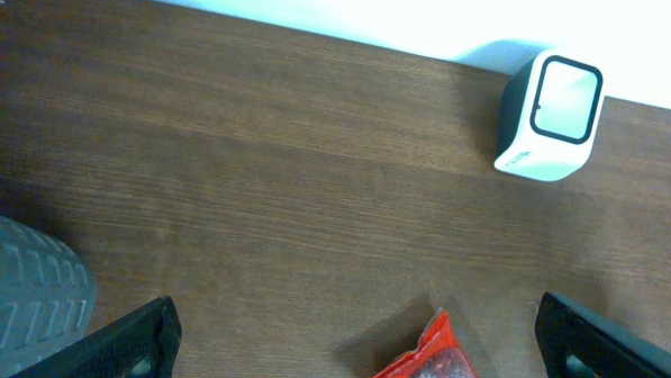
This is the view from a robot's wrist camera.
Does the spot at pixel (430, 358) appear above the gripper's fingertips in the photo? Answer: no
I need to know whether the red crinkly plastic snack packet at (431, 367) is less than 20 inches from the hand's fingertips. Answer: yes
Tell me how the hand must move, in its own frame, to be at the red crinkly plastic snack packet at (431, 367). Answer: right: 2.5 inches, down: 8.7 inches, forward: 6.1 inches
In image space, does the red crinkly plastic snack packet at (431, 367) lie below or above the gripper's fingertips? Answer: below
